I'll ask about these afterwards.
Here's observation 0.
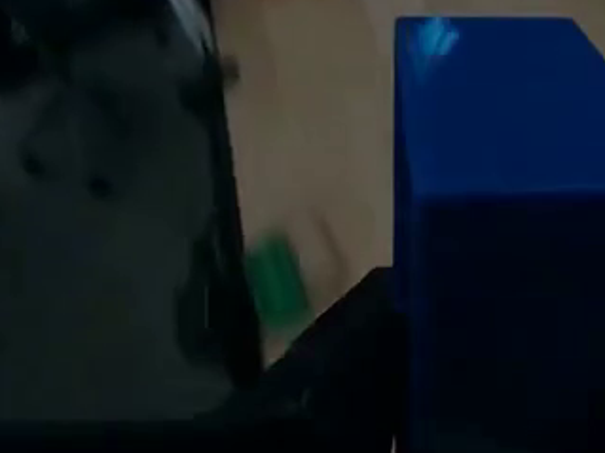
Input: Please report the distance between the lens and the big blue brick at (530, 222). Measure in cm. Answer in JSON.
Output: {"value_cm": 5.8}
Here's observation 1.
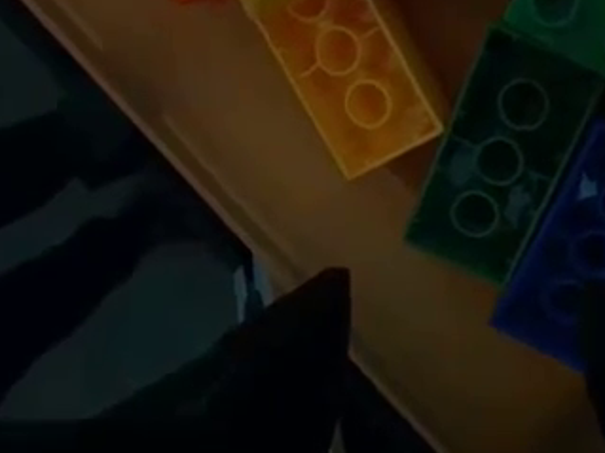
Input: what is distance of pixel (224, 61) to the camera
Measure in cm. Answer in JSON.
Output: {"value_cm": 17.8}
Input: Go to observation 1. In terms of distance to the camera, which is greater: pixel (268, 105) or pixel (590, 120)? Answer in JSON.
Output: {"value": "pixel (268, 105)"}
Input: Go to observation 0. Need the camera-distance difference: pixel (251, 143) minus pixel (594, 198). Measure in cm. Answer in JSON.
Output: {"value_cm": 46.8}
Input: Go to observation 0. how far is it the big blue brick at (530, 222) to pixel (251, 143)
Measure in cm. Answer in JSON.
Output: {"value_cm": 47.5}
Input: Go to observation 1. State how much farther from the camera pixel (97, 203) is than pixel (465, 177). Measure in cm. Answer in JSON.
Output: {"value_cm": 7.7}
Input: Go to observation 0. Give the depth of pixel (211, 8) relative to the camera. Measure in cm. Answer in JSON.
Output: {"value_cm": 65.1}
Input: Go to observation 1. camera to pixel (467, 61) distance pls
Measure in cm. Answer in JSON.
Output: {"value_cm": 16.6}
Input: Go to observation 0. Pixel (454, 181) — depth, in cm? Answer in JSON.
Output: {"value_cm": 6.0}
